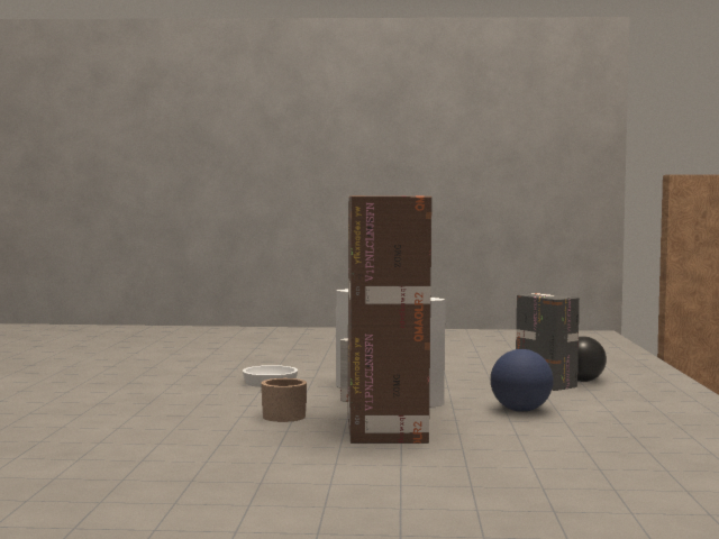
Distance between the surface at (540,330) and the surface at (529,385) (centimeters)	16.9
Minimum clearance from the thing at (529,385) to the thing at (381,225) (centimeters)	8.0
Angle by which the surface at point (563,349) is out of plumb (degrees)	0
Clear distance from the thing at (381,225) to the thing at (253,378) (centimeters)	15.4
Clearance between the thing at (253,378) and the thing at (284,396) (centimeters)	12.9
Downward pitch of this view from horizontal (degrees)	4
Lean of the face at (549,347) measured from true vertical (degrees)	0
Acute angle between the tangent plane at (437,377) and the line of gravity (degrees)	0
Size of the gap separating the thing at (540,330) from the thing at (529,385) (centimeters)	8.9
